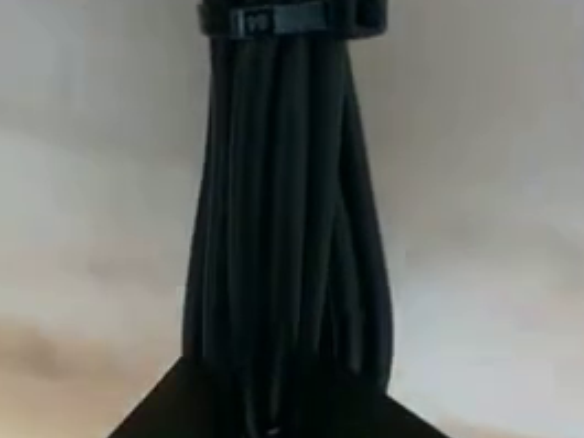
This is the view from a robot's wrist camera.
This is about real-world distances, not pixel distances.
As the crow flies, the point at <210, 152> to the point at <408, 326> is 56 mm.
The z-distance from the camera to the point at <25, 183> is 126 mm.
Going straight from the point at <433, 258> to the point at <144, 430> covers 65 mm.
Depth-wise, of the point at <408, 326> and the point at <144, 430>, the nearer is the point at <144, 430>.
